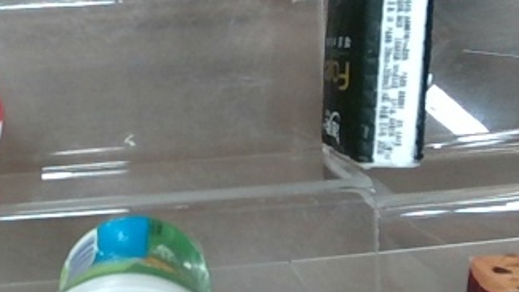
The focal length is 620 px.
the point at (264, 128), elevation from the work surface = 0 centimeters
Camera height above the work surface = 36 centimeters
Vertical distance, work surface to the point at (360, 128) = 14 centimeters
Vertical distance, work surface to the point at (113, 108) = 0 centimeters
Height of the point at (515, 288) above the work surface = 18 centimeters
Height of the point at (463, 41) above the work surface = 2 centimeters
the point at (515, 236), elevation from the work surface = 15 centimeters
